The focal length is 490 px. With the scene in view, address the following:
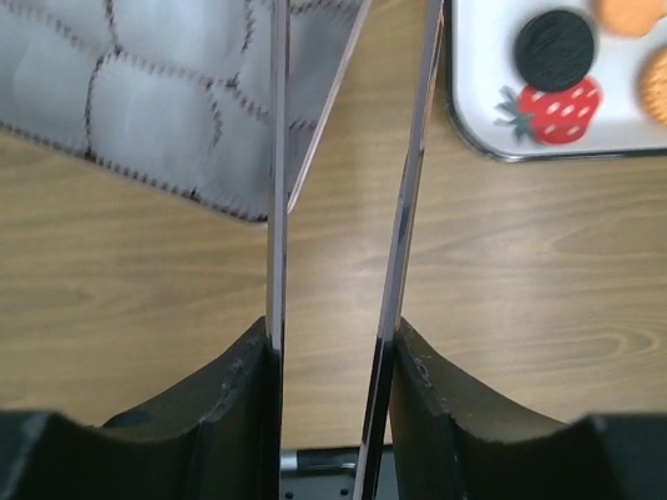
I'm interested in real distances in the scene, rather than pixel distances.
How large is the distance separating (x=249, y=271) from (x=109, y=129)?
0.388 feet

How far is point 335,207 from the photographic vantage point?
0.315m

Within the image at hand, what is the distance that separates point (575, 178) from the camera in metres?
0.315

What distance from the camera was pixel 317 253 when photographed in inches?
12.65

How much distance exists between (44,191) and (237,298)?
139mm

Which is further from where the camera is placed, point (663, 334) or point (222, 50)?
point (663, 334)

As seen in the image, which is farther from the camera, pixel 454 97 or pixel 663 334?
pixel 663 334

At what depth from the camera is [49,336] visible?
32.9cm

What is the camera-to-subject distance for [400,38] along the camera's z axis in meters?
0.295

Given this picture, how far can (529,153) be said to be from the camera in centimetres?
29.2

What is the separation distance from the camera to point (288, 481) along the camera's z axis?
35.0 centimetres

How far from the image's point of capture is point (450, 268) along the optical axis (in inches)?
12.81

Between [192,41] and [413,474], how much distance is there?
0.251 m

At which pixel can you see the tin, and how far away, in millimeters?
(317, 99), 267 millimeters

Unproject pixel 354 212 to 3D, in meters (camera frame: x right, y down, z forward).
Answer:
(0.014, -0.024, 0.316)

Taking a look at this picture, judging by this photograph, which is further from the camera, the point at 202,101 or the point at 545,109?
the point at 545,109

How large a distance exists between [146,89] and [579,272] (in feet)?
0.967

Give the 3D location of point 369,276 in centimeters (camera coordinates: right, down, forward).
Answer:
(2.4, 1.8, 32.5)
